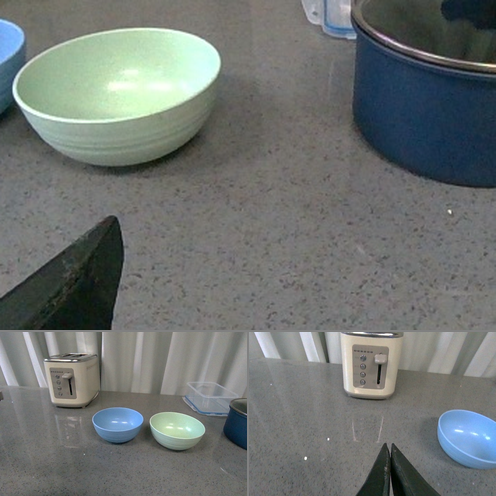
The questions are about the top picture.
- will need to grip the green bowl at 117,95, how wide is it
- Something like 12.3cm.
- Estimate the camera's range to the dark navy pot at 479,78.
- Roughly 30.2cm.
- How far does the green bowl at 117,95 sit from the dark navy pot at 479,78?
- Somewhere around 26.4cm.
